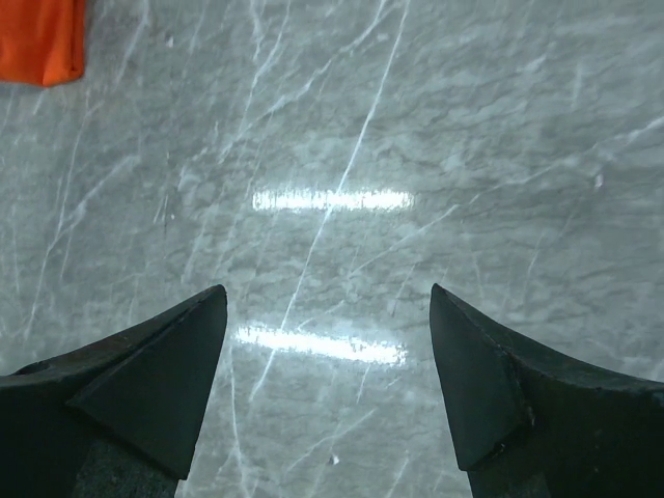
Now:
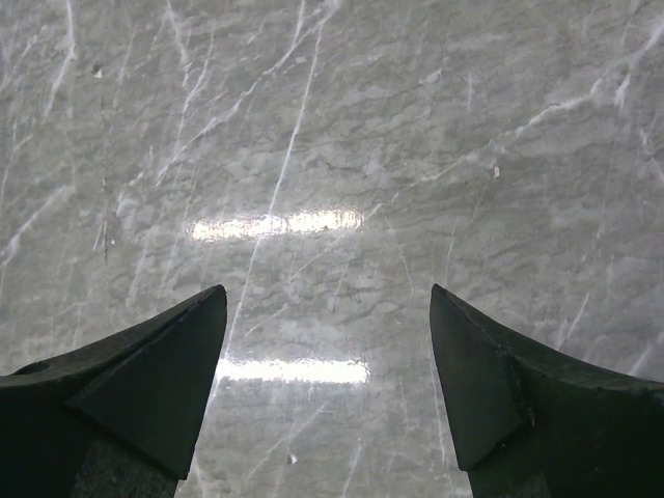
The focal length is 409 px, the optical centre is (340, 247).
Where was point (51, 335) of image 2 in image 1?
[110, 302]
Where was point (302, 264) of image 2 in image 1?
[364, 261]
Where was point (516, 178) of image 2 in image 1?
[622, 191]
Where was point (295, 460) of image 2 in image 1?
[337, 461]
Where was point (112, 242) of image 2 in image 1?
[172, 216]
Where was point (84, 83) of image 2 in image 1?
[155, 51]
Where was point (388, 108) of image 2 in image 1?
[477, 98]
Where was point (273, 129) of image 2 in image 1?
[345, 112]
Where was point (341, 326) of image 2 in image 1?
[400, 331]
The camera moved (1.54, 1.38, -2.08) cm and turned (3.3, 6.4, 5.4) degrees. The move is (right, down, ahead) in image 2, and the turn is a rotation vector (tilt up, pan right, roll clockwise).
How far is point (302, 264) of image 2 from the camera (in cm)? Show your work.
Match in image 1: (364, 261)
Lens distortion: small
With the camera's turn undone = (364, 261) rotated by (-3.3, -6.4, -5.4) degrees = (321, 284)
Parallax in y = 284 - 264 = 20 px
Pixels from centre = 284 - 247 = 37 px
Depth = (focal length * move down - pixels from centre * move ahead) / parallax = (409 * 1.38 - 37 * (-2.08)) / 20 = (564.42 - (-76.96)) / 20 = 641.38 / 20 = 32.1 cm
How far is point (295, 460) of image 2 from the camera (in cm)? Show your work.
Match in image 1: (337, 461)
Lens distortion: small
With the camera's turn undone = (337, 461) rotated by (-3.3, -6.4, -5.4) degrees = (312, 494)
Parallax in y = 494 - 460 = 34 px
Pixels from centre = 494 - 247 = 247 px
Depth = (focal length * move down - pixels from centre * move ahead) / parallax = (409 * 1.38 - 247 * (-2.08)) / 34 = (564.42 - (-513.76)) / 34 = 1078.18 / 34 = 31.7 cm
